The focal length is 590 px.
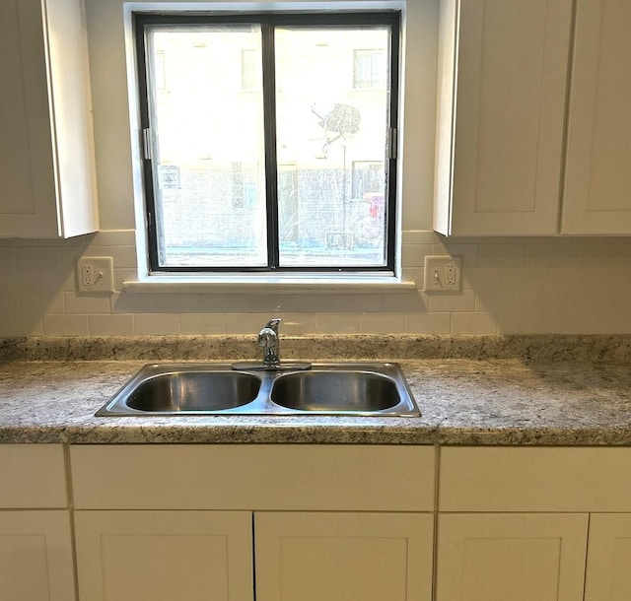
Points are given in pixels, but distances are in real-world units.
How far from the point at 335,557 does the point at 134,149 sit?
53.9 inches

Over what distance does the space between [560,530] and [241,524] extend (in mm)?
776

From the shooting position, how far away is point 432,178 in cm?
190

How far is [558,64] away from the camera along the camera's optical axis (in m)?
1.55

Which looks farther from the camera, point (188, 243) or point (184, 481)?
point (188, 243)

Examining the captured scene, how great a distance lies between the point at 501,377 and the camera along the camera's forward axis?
177 cm

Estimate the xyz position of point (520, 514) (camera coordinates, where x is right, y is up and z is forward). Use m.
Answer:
(0.49, -0.52, 1.43)

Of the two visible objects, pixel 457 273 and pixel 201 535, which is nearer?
pixel 201 535

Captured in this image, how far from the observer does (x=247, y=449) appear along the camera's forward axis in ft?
4.66

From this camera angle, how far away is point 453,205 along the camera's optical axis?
5.32 ft

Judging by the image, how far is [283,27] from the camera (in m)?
1.92

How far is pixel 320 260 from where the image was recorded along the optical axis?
6.79ft

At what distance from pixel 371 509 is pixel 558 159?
1.04 meters

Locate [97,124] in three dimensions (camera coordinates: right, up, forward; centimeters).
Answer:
(-69, 56, 188)

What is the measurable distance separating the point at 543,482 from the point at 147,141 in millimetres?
1564

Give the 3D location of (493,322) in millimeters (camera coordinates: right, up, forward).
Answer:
(590, -73, 1966)

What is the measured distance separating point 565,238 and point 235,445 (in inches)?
49.0

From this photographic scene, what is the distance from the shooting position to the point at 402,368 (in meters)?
1.87

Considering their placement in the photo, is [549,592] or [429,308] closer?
[549,592]

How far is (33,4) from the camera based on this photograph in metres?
1.53

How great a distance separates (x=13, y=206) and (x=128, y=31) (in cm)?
67
